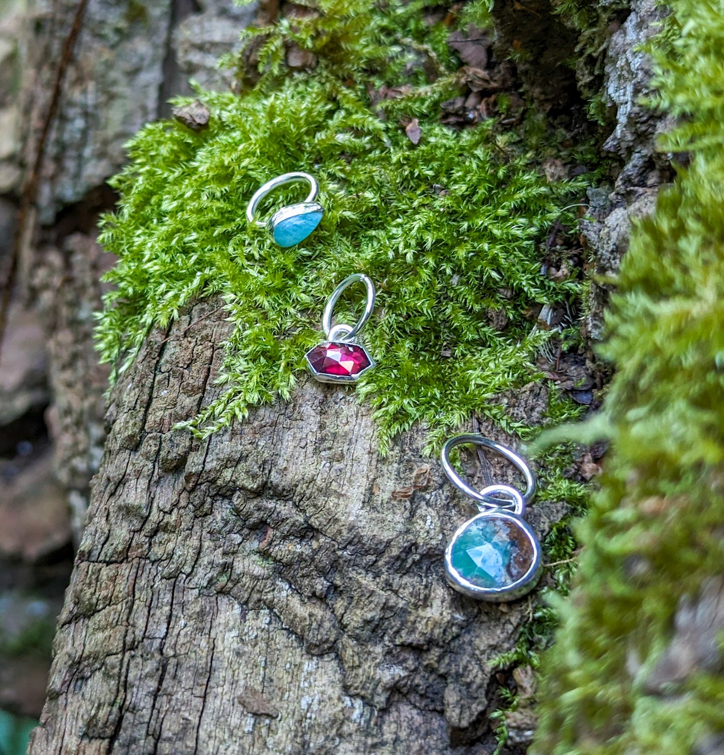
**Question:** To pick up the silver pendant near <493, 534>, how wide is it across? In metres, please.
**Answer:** It's about 0.012 metres across.

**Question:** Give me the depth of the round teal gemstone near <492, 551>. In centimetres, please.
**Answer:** Roughly 14.6 centimetres.

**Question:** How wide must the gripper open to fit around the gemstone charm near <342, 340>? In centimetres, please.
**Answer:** Best guess: 0.9 centimetres.

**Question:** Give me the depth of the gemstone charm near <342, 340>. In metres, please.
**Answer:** Roughly 0.168 metres.

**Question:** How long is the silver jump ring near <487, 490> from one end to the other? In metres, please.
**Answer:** Roughly 0.016 metres at its longest.

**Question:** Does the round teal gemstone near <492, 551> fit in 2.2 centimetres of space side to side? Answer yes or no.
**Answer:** Yes.

